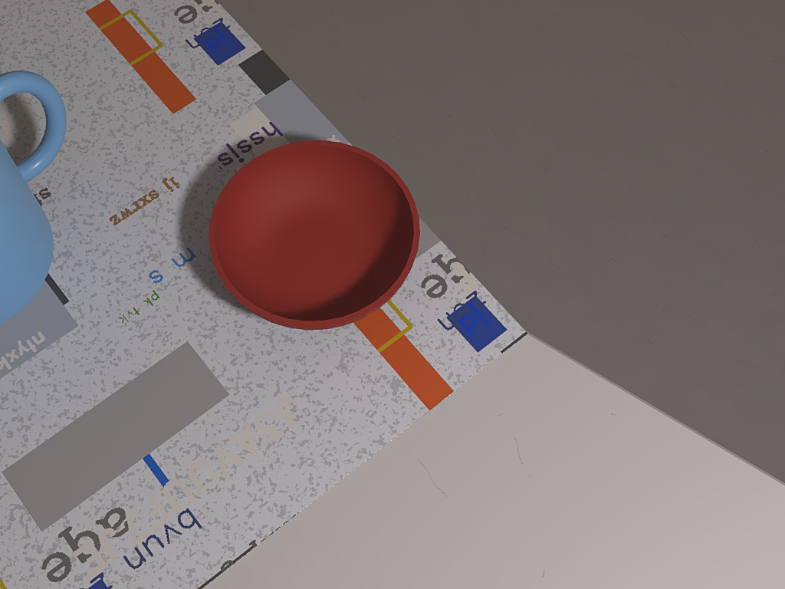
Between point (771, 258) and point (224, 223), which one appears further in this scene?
point (771, 258)

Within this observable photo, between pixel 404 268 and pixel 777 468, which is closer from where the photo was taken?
pixel 404 268

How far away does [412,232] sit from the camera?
512mm

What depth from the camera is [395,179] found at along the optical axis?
20.46 inches

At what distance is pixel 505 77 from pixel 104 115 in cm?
122.5

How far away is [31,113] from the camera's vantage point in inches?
22.51

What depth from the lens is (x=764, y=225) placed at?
5.266ft

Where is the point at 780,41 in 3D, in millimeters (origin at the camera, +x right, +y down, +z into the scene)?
(649, -422, 1751)

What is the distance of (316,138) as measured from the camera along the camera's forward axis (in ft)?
1.857

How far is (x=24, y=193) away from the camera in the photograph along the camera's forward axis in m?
0.496

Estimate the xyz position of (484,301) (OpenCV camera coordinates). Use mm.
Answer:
(46, 4, 526)

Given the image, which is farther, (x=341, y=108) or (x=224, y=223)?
(x=341, y=108)

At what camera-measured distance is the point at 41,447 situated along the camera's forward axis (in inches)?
19.43

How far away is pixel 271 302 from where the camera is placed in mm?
515

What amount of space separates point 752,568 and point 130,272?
12.98 inches
